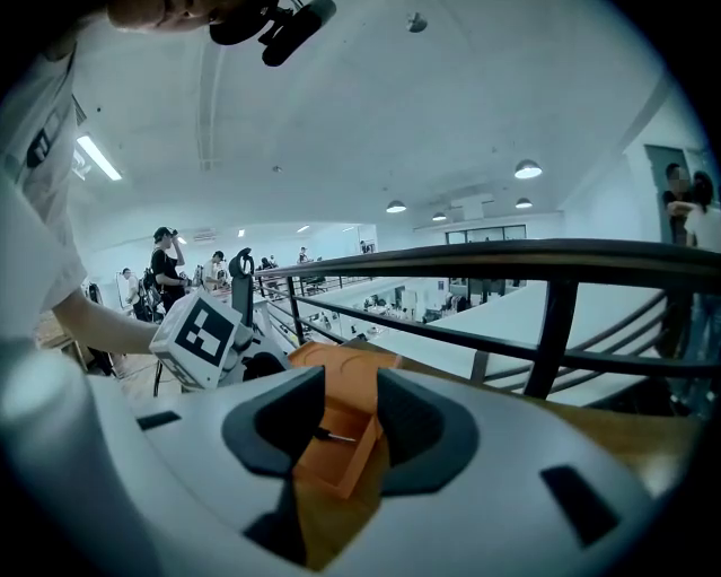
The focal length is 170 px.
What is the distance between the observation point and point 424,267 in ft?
1.282

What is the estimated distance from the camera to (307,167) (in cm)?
273.9

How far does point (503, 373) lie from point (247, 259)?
2691 mm

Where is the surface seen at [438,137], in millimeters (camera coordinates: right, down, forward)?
(1400, -2656, 2258)

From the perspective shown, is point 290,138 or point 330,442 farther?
point 290,138

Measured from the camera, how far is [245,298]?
0.743 meters

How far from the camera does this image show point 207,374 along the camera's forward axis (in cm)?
12.0

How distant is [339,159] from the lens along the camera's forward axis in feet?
9.052

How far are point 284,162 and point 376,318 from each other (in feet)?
10.905

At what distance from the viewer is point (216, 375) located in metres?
0.128

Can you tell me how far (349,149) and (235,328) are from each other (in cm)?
351.0

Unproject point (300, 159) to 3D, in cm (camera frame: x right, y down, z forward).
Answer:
(-106.5, -233.4, 252.9)

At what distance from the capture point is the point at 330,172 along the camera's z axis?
301.3 centimetres

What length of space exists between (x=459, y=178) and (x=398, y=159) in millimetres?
1722

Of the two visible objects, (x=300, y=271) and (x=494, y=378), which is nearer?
(x=300, y=271)

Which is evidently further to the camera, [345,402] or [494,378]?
[494,378]

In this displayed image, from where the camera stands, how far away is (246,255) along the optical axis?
32.66 inches
